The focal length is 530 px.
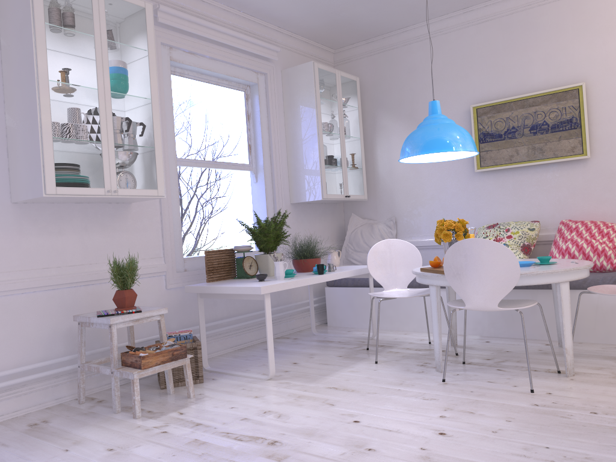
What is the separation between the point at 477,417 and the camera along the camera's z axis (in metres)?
2.55

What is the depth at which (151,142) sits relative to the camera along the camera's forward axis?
3501 millimetres

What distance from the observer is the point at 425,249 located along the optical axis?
542 cm

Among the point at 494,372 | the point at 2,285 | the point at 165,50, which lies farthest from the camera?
the point at 165,50

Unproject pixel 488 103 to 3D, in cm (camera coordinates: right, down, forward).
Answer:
(166, -118, 491)

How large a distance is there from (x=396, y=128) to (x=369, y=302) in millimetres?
1869

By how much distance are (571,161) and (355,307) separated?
2.29 metres

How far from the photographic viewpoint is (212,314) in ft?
14.3

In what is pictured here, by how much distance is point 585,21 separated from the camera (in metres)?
4.46

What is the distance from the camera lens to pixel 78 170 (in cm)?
309

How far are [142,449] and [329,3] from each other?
3856 millimetres

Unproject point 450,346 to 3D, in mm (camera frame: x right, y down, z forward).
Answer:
(1078, 877, 4041)

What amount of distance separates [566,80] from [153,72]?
3.40m

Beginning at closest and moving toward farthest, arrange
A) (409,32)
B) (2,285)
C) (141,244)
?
(2,285)
(141,244)
(409,32)

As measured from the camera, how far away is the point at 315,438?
243cm

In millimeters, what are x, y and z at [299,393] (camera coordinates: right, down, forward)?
(-48, 952, 3133)

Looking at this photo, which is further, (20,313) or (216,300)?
(216,300)

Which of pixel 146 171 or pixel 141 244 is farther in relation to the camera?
pixel 141 244

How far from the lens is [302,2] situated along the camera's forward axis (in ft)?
15.1

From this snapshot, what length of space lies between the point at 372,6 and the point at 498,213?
87.1 inches

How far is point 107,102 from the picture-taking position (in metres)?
3.26

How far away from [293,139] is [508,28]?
7.24 ft

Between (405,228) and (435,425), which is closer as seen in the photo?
(435,425)
